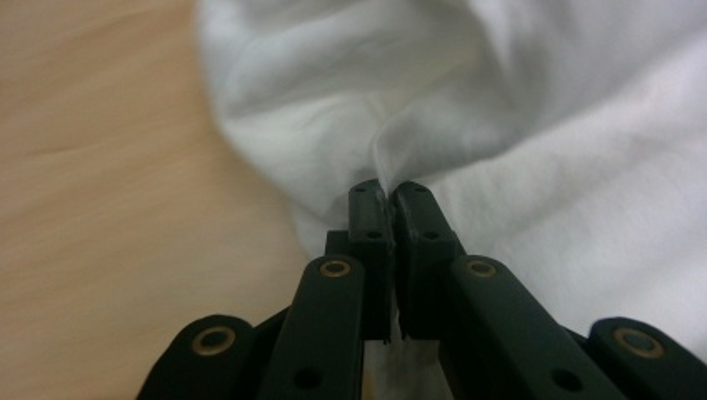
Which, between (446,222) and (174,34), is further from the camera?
(174,34)

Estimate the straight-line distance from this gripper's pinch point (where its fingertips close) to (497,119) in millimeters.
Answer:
53

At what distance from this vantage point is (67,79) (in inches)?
6.45

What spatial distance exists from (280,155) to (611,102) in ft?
0.378

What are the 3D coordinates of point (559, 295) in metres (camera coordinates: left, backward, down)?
(-0.056, -0.097, 0.026)

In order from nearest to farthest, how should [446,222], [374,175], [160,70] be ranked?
[446,222]
[374,175]
[160,70]

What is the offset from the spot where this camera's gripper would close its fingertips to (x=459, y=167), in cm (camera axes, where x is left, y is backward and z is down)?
(-2.5, -0.3, -1.8)

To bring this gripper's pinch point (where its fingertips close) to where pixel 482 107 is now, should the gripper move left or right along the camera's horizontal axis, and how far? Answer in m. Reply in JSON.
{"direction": "right", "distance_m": 0.035}

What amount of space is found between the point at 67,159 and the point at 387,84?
133 mm

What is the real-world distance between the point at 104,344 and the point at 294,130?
0.306ft

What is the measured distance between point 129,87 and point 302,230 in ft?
0.376

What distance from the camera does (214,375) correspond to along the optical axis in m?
0.053

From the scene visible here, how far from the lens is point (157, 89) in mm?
154

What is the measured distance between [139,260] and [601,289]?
145 mm

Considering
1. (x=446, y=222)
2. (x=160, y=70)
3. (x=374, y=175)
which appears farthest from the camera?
(x=160, y=70)

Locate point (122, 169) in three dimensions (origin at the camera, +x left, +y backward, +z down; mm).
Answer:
(91, -141, -12)

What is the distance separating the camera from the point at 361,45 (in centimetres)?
13.9

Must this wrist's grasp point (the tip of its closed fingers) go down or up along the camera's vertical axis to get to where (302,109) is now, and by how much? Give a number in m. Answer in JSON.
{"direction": "up", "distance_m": 0.041}

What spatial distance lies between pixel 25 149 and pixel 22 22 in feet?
0.265

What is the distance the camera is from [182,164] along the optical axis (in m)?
0.138

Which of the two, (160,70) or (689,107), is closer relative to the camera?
(689,107)

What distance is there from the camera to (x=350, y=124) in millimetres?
124

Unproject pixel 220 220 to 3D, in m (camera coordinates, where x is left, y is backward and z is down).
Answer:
(0.047, -0.127, 0.007)

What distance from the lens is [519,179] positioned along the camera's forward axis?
112 millimetres

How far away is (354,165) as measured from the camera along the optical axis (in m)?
0.113

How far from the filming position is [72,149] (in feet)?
0.487

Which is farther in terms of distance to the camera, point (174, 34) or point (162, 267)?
point (174, 34)
